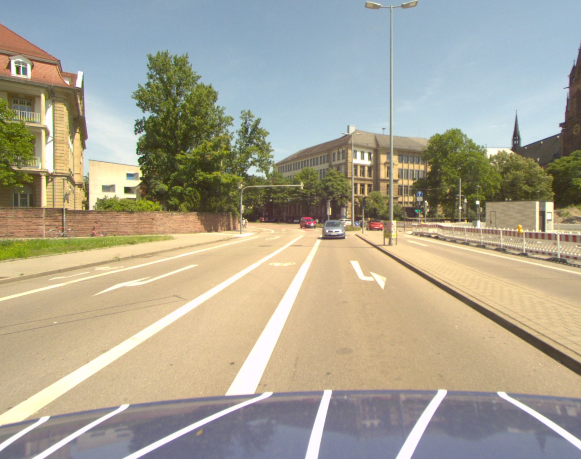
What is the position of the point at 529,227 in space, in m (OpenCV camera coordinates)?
(16.85, -0.11, 21.93)

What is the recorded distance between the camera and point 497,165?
6667 cm

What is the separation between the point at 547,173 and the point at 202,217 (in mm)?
71544

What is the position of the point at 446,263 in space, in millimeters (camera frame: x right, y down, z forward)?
(5070, 1100, 10413)

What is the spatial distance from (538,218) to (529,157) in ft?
194

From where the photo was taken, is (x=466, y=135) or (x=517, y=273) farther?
(x=466, y=135)

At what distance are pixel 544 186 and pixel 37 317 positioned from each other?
80.2 m

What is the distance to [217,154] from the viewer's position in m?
38.7

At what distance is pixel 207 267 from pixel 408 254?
7722 millimetres

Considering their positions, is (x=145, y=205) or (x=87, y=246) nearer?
(x=87, y=246)

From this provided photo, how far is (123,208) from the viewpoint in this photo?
32.2 meters

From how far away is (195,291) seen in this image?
8.54 metres

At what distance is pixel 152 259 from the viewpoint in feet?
53.3

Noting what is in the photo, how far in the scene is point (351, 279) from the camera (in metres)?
9.07

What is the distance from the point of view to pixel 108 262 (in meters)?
14.3

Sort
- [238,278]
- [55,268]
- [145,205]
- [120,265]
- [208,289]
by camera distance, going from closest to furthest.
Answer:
[208,289] < [238,278] < [55,268] < [120,265] < [145,205]

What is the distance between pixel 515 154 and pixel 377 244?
222 feet

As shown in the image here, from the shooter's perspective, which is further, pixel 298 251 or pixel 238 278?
pixel 298 251

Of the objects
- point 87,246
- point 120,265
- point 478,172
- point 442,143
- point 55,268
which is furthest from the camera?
point 442,143

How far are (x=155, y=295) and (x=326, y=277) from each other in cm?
431

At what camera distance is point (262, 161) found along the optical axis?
42.0 metres

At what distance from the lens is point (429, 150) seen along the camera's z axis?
69786 mm

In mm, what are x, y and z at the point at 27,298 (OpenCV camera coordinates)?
(-5986, 1578, 8649)
